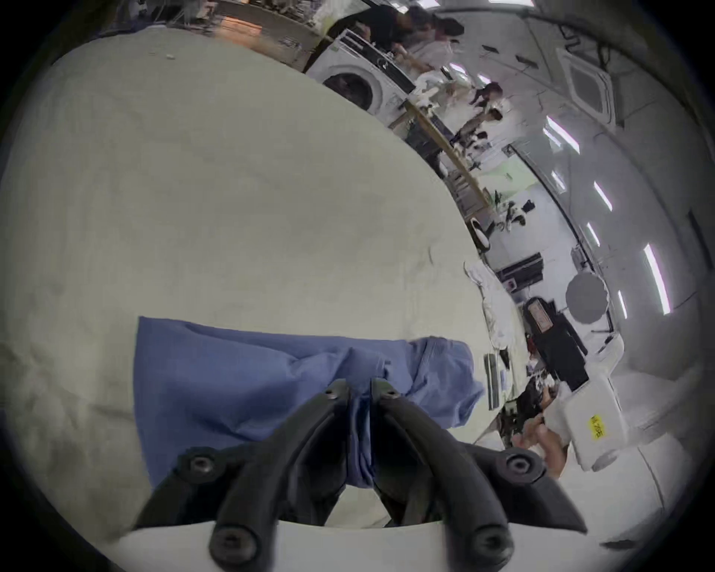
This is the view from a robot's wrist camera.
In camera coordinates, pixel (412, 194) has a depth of 0.552 m.
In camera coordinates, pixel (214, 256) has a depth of 0.157 m.
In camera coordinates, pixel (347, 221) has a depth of 0.300 m.
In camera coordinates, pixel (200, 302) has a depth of 0.137 m.
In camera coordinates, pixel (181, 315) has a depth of 0.123 m.
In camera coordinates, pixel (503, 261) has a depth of 4.036 m.
